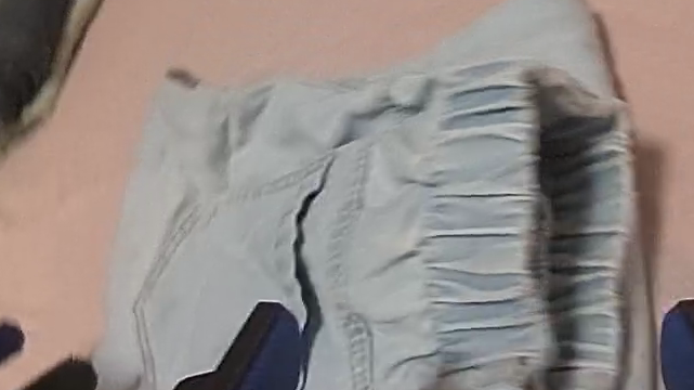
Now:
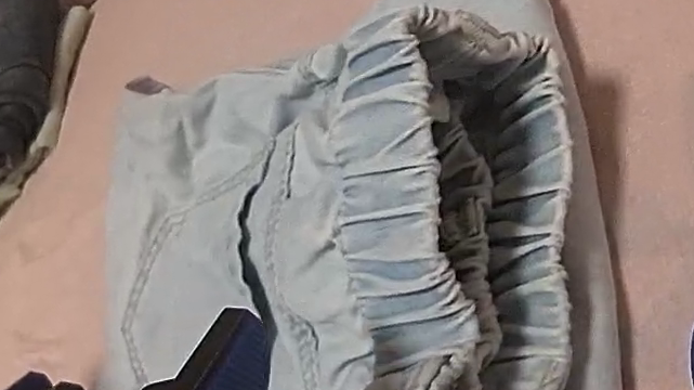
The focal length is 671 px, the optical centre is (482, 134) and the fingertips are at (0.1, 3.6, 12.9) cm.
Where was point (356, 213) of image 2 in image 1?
[448, 228]
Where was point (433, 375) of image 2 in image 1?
[512, 372]
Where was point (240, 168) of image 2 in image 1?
[288, 172]
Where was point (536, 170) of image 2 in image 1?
[597, 213]
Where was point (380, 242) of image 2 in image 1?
[471, 255]
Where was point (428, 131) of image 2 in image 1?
[531, 167]
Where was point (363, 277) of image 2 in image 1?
[445, 284]
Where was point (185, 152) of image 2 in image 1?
[226, 148]
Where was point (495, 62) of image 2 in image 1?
[579, 117]
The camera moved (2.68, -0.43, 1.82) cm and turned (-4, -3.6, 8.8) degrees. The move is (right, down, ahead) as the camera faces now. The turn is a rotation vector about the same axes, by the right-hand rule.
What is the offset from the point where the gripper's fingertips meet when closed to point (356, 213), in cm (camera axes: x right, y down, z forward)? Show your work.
Match in image 1: (448, 228)
Lens distortion: small
With the camera's turn undone = (448, 228) rotated by (4, 3.6, -8.8) degrees = (501, 182)
Shift in x = 501 - 356 = 145 px
Pixels from centre = 501 - 482 = 19 px
Depth = (focal length × move right - pixels from centre × move ahead) / shift = (671 × 2.68 - 19 × 1.82) / 145 = (1798.28 - 34.58) / 145 = 1763.7 / 145 = 12.2 cm
Right of the camera = (x - centre x) × depth / focal length = (356 - 482) × 12.2 / 671 = -2.3 cm
Down from the camera = (y - centre y) × depth / focal length = (213 - 134) × 12.2 / 671 = 1.4 cm
Offset = (right, down, depth) - fingertips = (-2.3, 1.4, 12.2) - (0.1, 3.6, 12.9) = (-2.4, -2.2, -0.7) cm
Between the fingers? no
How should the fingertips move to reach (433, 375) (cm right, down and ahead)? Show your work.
Match in image 1: (512, 372)
Lens distortion: small
With the camera's turn undone = (512, 372) rotated by (4, 3.6, -8.8) degrees = (585, 312)
Shift in x = 585 - 433 = 152 px
Pixels from centre = 585 - 482 = 103 px
Depth = (focal length × move right - pixels from centre × move ahead) / shift = (671 × 2.68 - 103 × 1.82) / 152 = (1798.28 - 187.46) / 152 = 1610.82 / 152 = 10.6 cm
Right of the camera ≈ -0.8 cm
Down from the camera ≈ 4.0 cm
Offset = (right, down, depth) - fingertips = (-0.8, 4.0, 10.6) - (0.1, 3.6, 12.9) = (-0.9, 0.4, -2.3) cm
Between the fingers? yes
